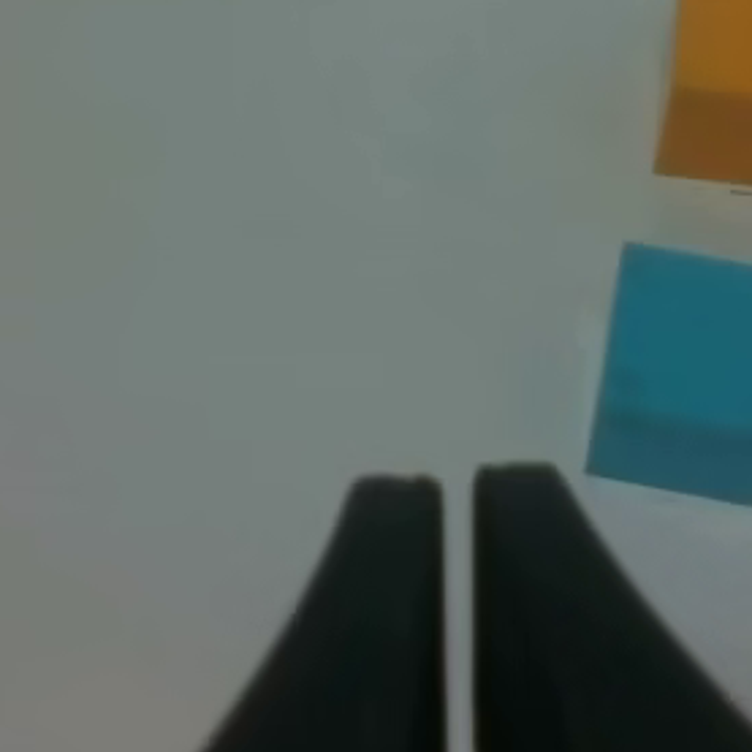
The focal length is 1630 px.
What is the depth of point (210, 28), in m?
0.452
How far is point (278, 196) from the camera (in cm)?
42.0
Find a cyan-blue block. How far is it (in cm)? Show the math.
Pixel: (699, 386)
Edge pixels: (682, 490), (721, 263)
Span in pixels = sqrt((721 - 682)^2 + (490 - 263)^2) = 230 px
Real span ≈ 5.2 cm
Depth = focal length * real span / span in pixels = 1630 * 5.2 / 230 = 36.9 cm
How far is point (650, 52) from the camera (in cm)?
44.7
